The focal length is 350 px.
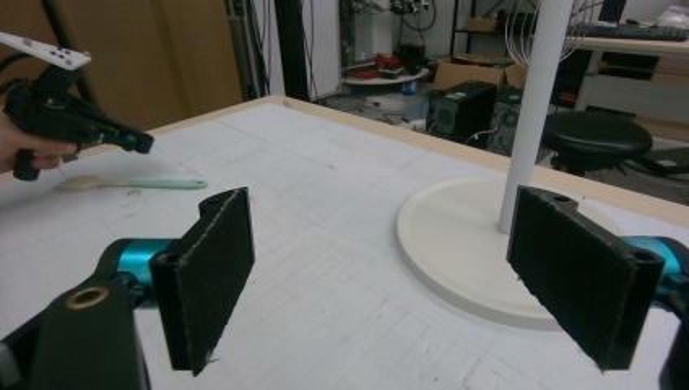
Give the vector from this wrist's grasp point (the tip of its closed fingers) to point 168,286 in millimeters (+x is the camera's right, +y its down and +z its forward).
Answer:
(-40, 10, -50)

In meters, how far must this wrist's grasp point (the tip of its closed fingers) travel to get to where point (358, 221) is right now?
0.260

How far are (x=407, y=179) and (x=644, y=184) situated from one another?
1724 millimetres

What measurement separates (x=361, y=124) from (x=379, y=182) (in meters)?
0.247

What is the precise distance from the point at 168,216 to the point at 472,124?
1.641 metres

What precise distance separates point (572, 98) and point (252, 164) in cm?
268.7

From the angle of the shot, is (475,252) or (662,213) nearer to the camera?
(475,252)

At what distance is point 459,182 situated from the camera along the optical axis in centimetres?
40.6

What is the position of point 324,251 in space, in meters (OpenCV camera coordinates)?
(-0.020, 0.054, 0.333)

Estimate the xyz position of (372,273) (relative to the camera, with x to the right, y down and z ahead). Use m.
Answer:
(0.024, 0.069, 0.306)

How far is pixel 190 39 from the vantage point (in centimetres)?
182.0

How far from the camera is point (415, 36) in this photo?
3415mm

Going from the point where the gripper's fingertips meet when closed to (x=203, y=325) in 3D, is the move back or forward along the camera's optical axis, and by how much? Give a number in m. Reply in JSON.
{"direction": "back", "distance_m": 0.041}

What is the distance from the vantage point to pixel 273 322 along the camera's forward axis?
0.266 meters

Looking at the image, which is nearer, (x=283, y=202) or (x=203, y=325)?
(x=203, y=325)

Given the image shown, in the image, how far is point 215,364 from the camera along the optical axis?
238 mm

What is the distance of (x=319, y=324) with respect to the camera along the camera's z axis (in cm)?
26.3

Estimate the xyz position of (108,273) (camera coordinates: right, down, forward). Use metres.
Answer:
(-0.048, 0.016, 0.070)

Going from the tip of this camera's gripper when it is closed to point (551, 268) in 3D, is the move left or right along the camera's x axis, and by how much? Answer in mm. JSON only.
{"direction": "right", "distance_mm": 41}

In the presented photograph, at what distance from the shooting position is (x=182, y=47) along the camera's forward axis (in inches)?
71.00

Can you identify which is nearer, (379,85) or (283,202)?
(283,202)

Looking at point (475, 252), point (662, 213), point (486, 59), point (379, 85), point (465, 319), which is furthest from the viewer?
point (379, 85)

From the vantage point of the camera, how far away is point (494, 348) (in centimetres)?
24.1

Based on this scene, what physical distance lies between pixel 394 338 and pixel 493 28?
3.079 m

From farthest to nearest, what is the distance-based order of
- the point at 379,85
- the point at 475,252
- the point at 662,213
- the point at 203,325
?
the point at 379,85 → the point at 662,213 → the point at 475,252 → the point at 203,325

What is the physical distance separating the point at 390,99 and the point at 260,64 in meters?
1.622

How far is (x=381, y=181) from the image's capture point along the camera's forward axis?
443 mm
